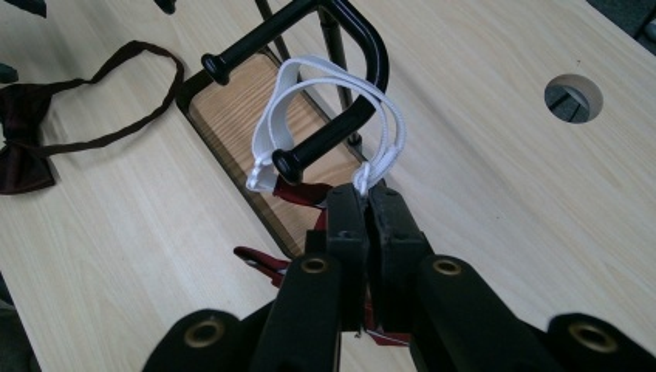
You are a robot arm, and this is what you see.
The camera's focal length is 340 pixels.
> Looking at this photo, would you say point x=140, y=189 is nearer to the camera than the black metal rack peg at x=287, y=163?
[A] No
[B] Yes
[A] No
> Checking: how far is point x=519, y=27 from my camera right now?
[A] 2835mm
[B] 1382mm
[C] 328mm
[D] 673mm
[C] 328mm
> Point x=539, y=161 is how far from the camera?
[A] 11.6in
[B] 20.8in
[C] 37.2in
[A] 11.6in
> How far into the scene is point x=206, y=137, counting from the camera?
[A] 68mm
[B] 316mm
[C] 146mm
[B] 316mm
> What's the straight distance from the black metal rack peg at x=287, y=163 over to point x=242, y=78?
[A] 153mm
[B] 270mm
[B] 270mm
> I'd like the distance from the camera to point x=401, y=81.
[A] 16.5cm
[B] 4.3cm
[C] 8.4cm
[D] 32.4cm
[D] 32.4cm
